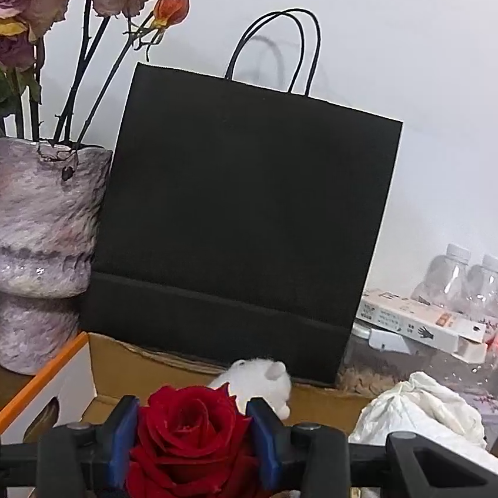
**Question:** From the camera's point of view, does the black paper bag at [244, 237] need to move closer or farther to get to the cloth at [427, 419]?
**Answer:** Closer.

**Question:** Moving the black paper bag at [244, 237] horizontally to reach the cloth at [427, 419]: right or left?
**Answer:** Right.

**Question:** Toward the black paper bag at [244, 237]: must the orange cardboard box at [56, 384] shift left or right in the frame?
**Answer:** Right.

